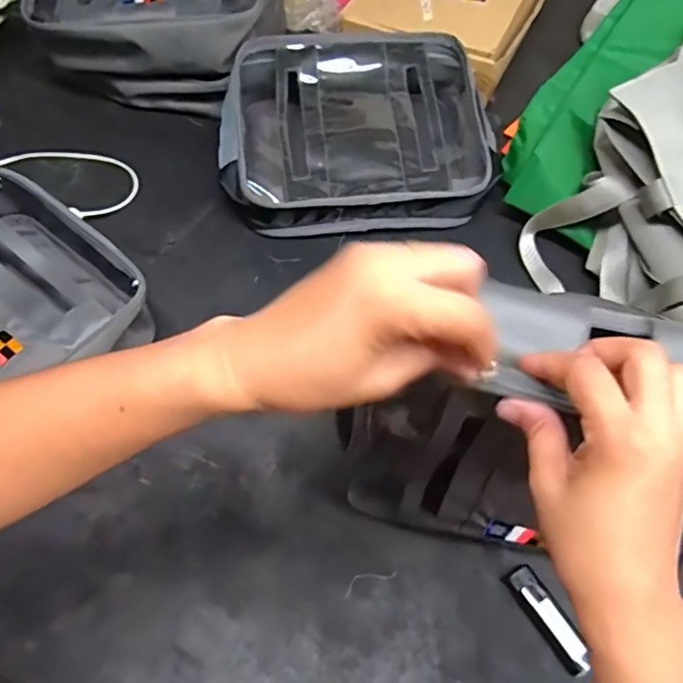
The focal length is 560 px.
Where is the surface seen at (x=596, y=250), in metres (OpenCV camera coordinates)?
(0.268, -0.096, 0.589)

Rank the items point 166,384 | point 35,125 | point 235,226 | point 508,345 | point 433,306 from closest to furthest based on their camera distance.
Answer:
point 433,306 < point 166,384 < point 508,345 < point 235,226 < point 35,125

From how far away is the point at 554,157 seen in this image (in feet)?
1.931

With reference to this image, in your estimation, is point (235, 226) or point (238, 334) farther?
point (235, 226)

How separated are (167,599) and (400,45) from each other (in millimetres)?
625

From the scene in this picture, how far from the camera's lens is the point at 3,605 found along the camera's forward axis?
16.69 inches

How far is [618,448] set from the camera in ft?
0.766

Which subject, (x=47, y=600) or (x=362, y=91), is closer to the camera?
(x=47, y=600)

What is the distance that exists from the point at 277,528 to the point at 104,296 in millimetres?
302

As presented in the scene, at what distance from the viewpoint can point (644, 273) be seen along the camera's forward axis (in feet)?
1.743

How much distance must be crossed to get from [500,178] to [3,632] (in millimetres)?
623

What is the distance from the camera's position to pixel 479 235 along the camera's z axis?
62.3 centimetres

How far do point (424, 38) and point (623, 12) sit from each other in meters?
0.248

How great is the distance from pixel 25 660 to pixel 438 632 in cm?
30.7

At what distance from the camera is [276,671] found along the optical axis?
408 millimetres

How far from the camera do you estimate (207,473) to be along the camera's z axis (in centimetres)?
47.9

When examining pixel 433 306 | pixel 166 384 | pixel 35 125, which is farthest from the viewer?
pixel 35 125

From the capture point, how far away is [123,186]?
0.645m

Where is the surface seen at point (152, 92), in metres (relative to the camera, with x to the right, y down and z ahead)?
(-0.230, -0.302, 0.680)

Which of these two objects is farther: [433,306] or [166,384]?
[166,384]

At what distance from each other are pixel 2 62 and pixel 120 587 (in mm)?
685

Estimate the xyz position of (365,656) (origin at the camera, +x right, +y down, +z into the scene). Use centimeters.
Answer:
(1.8, 23.4, 41.3)

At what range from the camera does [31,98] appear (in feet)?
2.332
